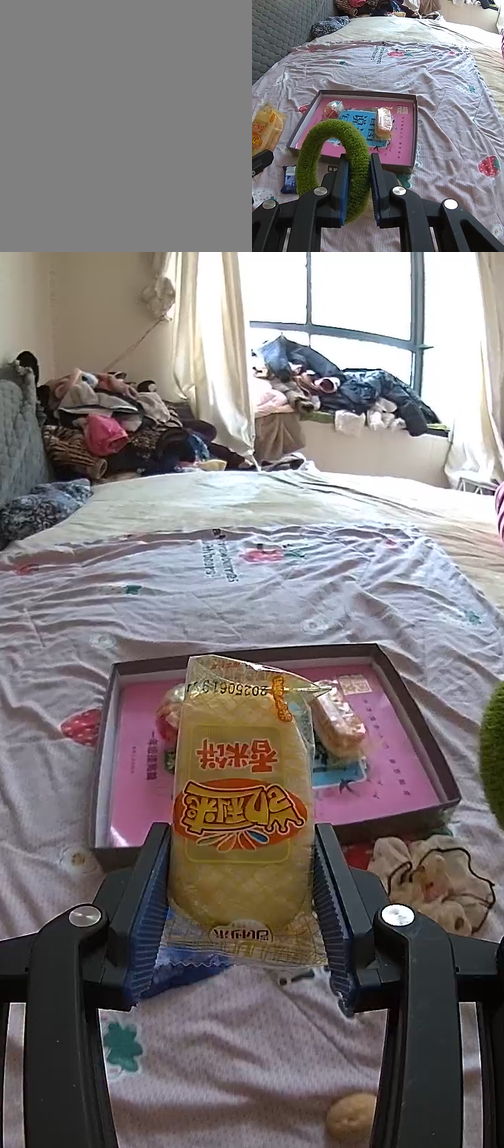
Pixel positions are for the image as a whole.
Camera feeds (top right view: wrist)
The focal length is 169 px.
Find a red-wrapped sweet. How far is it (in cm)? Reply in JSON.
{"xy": [332, 110], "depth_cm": 43.8}
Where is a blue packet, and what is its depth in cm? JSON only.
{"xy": [289, 178], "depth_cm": 33.3}
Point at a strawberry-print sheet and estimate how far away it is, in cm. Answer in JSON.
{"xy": [444, 88], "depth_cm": 51.1}
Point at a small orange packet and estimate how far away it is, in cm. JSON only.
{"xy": [384, 122], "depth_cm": 41.0}
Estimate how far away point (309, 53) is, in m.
0.842
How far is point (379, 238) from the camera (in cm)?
23.5
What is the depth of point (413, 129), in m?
0.412
